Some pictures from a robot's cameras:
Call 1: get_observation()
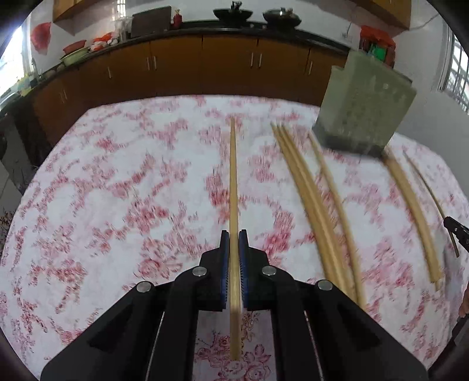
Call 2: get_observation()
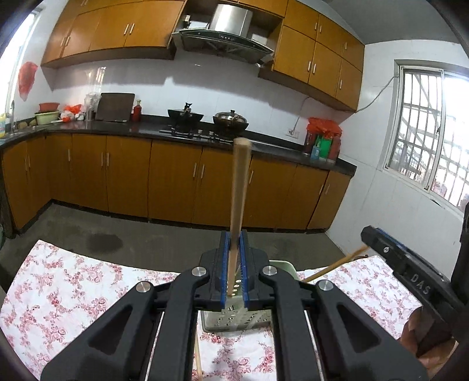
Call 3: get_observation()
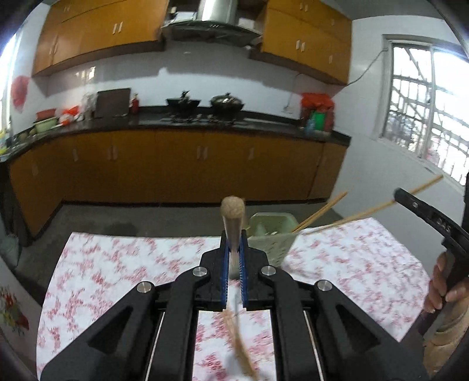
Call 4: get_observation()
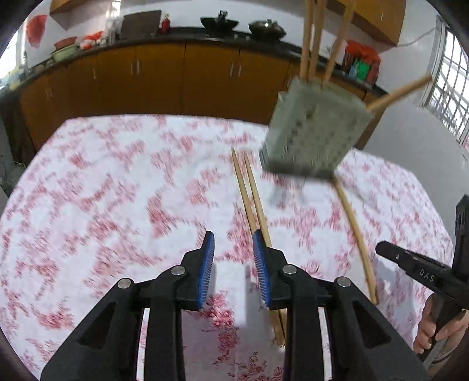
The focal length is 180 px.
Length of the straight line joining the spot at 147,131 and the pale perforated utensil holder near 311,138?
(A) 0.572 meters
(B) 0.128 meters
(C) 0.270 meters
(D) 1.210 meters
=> (C) 0.270 meters
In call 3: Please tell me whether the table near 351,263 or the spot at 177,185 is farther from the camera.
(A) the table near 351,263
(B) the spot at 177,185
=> (B) the spot at 177,185
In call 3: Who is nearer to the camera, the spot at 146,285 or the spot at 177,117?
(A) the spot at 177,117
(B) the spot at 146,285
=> (B) the spot at 146,285
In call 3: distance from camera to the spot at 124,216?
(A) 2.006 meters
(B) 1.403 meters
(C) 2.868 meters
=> (B) 1.403 meters
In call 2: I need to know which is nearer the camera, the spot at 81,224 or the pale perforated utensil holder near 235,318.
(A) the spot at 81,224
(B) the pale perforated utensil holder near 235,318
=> (B) the pale perforated utensil holder near 235,318
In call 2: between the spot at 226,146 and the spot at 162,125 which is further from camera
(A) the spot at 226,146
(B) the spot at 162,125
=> (B) the spot at 162,125
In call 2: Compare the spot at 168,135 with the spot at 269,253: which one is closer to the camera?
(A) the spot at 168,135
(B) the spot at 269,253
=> (A) the spot at 168,135
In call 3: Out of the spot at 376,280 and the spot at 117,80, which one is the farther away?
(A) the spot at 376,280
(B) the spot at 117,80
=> (B) the spot at 117,80
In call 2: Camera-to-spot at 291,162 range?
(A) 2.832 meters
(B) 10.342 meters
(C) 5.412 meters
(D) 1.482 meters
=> (D) 1.482 meters
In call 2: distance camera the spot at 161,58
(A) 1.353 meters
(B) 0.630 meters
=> (A) 1.353 meters
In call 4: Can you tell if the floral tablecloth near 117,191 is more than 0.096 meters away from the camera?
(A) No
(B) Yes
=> (B) Yes
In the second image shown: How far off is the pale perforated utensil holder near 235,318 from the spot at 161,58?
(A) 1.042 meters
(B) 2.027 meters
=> (B) 2.027 meters
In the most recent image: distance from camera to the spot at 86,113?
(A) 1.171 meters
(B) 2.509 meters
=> (A) 1.171 meters
